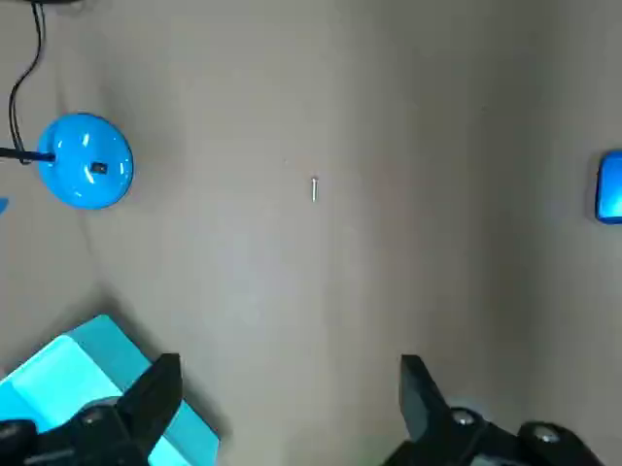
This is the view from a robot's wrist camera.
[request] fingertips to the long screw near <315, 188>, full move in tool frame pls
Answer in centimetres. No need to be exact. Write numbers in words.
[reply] zero centimetres right, seven centimetres up, forty-three centimetres forward
